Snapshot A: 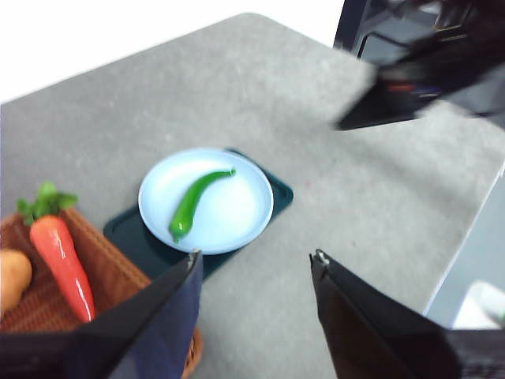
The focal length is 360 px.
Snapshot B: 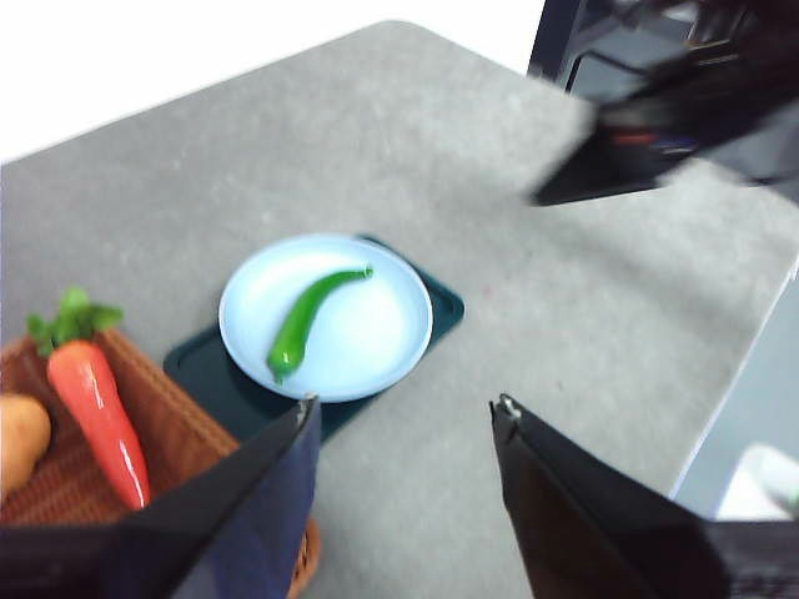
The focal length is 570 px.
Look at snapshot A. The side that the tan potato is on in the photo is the left.
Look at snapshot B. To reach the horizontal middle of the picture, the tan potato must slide right.
